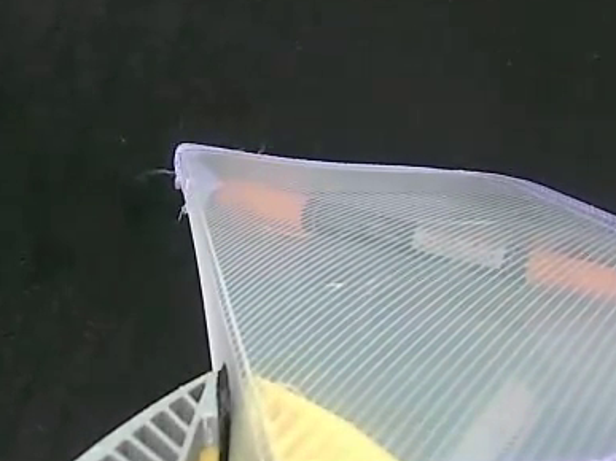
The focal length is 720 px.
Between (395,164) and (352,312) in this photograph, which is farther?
(395,164)

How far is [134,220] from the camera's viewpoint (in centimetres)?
27.9

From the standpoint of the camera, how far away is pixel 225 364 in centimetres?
15.1

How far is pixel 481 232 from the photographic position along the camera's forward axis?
0.871 ft

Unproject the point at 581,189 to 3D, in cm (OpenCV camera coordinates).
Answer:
(12.3, -1.8, 32.4)

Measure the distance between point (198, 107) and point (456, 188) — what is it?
111 mm

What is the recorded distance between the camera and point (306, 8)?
0.961ft

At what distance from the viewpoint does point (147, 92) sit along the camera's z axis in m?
0.280

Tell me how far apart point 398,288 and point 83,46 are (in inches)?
5.90

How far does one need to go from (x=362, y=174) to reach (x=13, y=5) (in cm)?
14.5

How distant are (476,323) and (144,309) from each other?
0.131 metres

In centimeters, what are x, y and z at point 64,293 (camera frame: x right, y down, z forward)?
(-9.2, 2.4, 27.3)

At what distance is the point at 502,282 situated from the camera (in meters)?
0.239

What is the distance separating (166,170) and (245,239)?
0.060 meters

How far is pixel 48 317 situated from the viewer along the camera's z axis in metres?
0.272

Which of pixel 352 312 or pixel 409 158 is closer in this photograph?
pixel 352 312

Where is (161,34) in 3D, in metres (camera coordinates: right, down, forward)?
(-0.056, -0.075, 0.282)

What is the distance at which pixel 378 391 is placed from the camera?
0.186 meters

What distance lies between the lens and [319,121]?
0.295 metres

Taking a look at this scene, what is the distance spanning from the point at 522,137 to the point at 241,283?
0.164 metres
